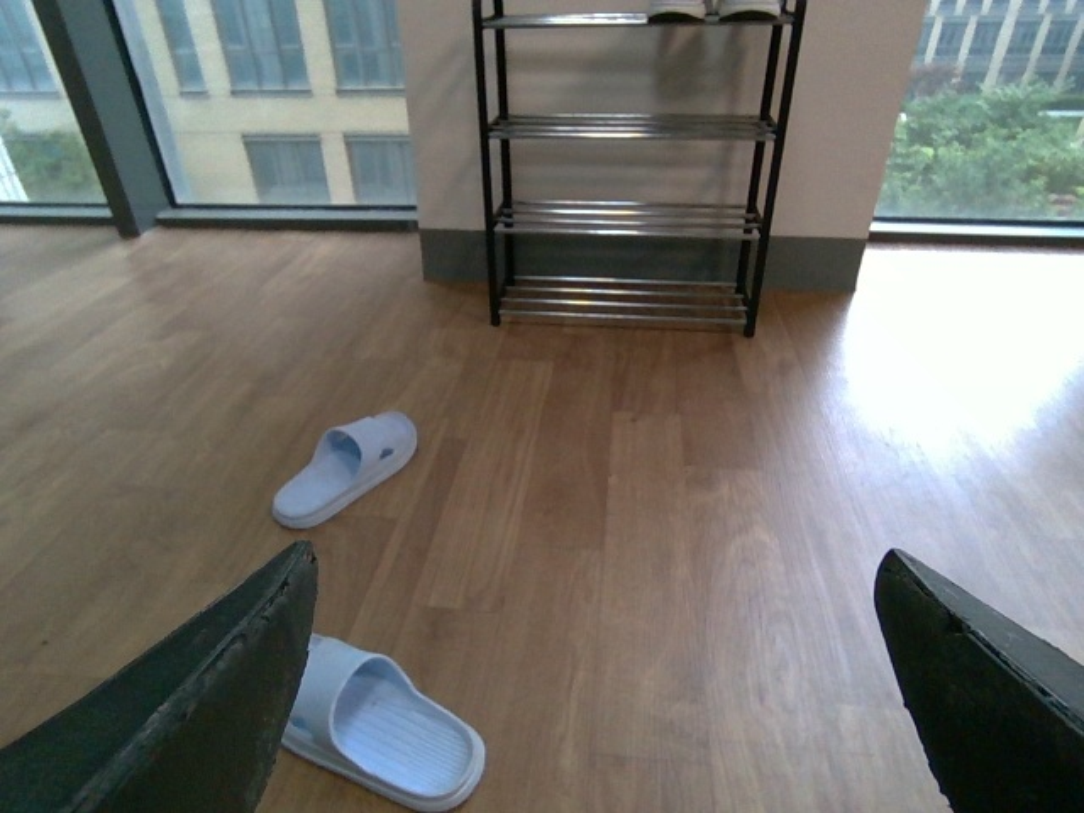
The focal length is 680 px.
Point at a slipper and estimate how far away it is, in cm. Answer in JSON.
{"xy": [359, 453], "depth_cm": 89.3}
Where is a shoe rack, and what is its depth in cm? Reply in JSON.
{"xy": [597, 300], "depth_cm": 145.4}
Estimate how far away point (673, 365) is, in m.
1.220
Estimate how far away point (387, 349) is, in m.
1.275
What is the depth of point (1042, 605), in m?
0.734
